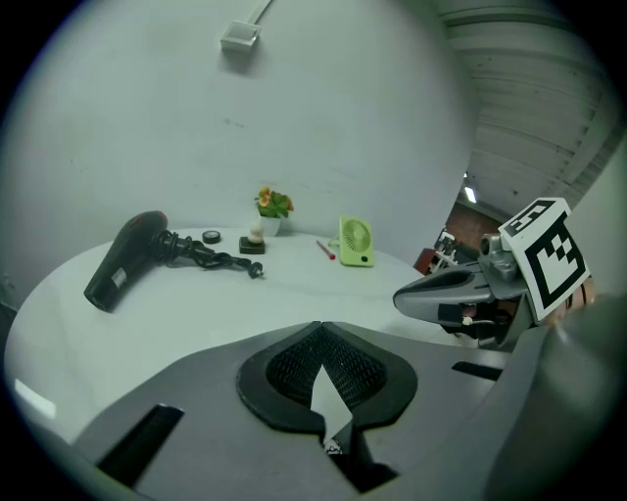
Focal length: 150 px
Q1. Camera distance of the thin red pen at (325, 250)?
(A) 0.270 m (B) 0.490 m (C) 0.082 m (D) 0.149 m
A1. (B)

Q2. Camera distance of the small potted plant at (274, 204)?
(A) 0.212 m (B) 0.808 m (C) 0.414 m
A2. (C)

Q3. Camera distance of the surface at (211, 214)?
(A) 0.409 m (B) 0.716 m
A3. (A)

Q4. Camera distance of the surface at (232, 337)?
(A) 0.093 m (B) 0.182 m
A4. (B)

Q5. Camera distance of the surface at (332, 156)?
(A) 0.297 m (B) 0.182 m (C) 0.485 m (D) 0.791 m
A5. (C)

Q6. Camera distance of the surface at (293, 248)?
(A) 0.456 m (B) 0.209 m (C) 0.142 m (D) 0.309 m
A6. (A)

